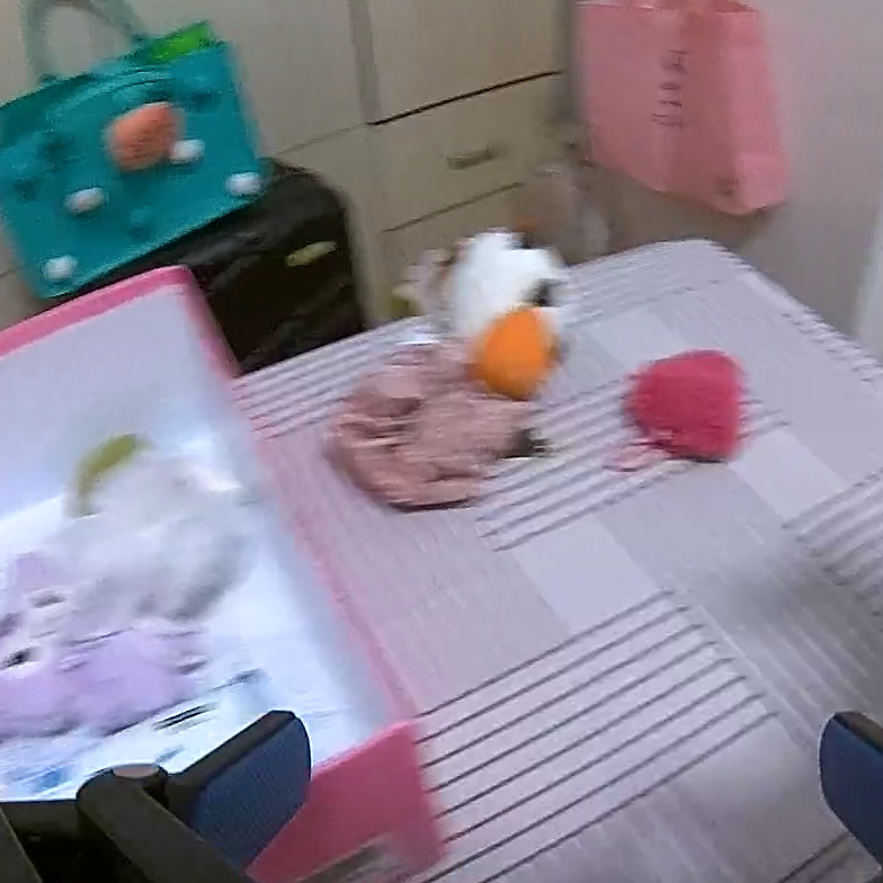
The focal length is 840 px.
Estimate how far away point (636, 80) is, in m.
1.01
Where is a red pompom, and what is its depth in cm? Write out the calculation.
Location: (689, 400)
Edge pixels: (624, 406), (746, 406)
Apparent span = 746 - 624 = 122 px
True span ≈ 6.5 cm
Distance from the camera = focal length · true span / apparent span = 840 · 6.5 / 122 = 44.8 cm
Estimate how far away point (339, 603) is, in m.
0.24
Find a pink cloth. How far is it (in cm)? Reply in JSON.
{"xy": [425, 439], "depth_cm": 39.8}
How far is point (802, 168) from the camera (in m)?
0.95
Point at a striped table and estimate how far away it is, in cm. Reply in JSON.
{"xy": [661, 642], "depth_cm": 36.2}
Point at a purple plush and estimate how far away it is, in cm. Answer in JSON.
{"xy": [64, 676], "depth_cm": 30.1}
